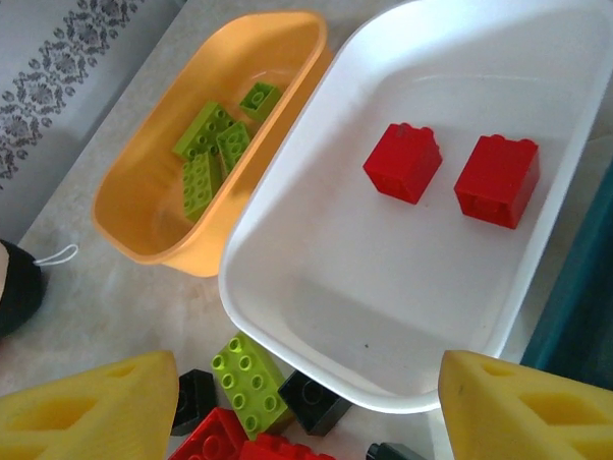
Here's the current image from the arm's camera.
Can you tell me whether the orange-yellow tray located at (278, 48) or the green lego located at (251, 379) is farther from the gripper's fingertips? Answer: orange-yellow tray
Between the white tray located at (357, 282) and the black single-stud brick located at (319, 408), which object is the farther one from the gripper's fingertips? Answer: white tray
